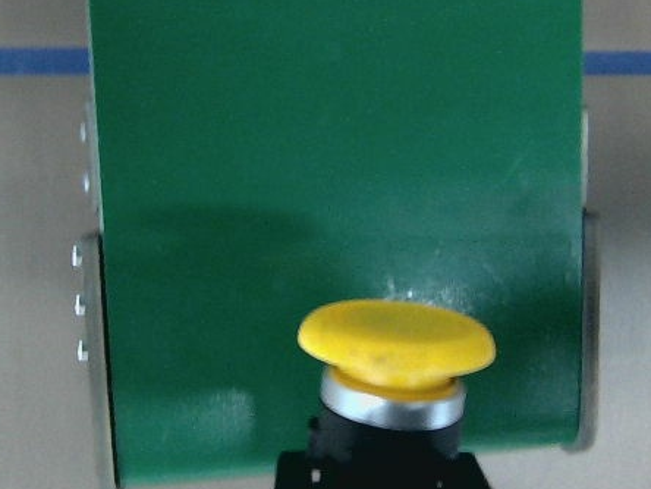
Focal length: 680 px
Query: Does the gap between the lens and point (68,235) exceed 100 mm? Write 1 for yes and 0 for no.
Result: 1
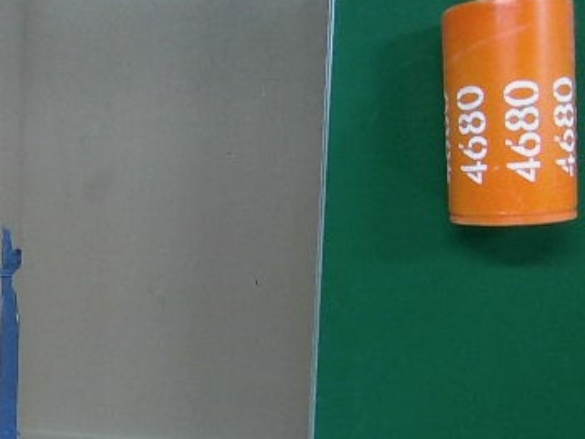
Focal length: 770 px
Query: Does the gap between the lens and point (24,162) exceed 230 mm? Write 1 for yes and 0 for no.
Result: 1
